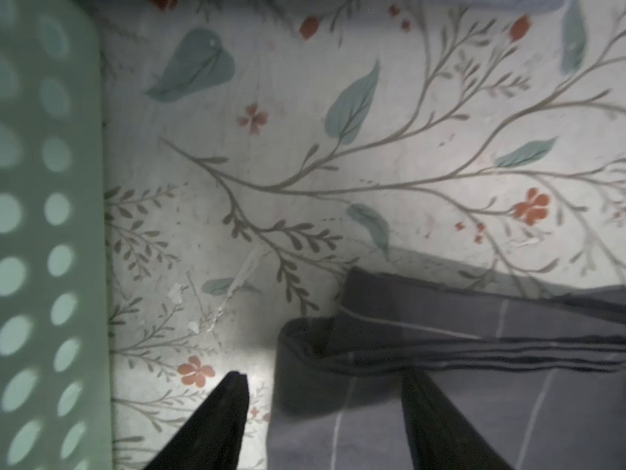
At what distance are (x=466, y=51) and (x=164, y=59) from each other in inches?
4.53

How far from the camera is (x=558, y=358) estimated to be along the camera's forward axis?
0.115 meters

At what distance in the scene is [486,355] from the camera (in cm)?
11.3

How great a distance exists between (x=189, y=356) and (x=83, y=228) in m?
0.060

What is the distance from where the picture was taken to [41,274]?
0.078 m

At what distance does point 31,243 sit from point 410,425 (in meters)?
0.124

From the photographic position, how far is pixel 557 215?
0.372 ft

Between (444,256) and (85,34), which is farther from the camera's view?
(444,256)

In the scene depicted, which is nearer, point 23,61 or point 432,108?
point 23,61

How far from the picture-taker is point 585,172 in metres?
0.111

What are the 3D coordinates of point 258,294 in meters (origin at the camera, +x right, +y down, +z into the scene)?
(-0.023, 0.023, 0.111)

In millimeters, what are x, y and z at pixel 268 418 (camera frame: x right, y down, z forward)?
(-20, 78, 120)

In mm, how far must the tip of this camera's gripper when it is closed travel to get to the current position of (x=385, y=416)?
41

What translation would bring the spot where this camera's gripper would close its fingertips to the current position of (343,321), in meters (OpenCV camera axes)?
(0.010, -0.016, 0.015)

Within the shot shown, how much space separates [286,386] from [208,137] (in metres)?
0.100

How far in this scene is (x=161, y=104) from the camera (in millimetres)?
99

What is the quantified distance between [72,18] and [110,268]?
0.078m

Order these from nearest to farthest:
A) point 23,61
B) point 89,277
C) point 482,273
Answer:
point 23,61, point 89,277, point 482,273

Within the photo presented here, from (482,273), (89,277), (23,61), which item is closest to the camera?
(23,61)

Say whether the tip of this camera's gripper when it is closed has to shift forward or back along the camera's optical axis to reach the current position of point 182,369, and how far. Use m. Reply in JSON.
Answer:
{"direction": "forward", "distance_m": 0.019}

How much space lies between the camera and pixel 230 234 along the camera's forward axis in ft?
0.351

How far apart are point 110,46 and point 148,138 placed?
0.031 metres

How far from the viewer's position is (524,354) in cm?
11.4

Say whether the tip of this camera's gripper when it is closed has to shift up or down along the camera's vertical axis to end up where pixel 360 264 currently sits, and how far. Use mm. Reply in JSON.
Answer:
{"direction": "up", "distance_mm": 38}

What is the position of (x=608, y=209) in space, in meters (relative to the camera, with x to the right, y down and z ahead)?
(0.134, -0.011, 0.114)

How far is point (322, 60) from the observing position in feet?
0.325

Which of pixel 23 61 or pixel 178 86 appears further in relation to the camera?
pixel 178 86
